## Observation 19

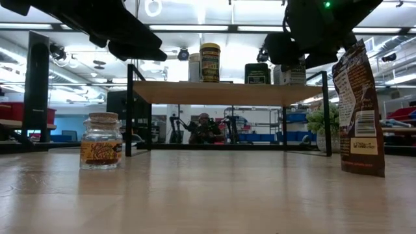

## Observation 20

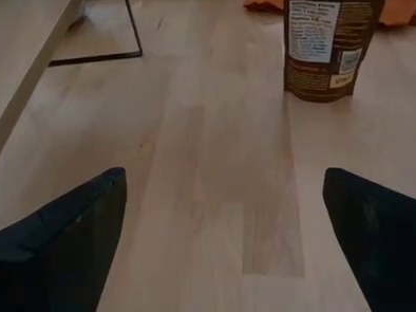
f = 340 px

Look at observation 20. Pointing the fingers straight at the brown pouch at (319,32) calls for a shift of 9.8 cm right and 2.9 cm up.
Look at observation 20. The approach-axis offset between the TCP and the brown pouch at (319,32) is 21.4 cm.
